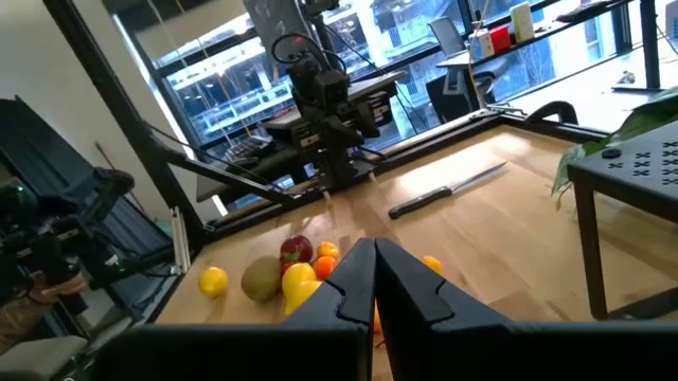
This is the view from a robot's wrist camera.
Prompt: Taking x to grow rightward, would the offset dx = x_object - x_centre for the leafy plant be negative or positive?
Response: Positive

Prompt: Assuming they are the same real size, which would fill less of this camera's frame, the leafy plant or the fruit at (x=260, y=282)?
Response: The fruit

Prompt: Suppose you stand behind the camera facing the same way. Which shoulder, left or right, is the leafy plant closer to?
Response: Right

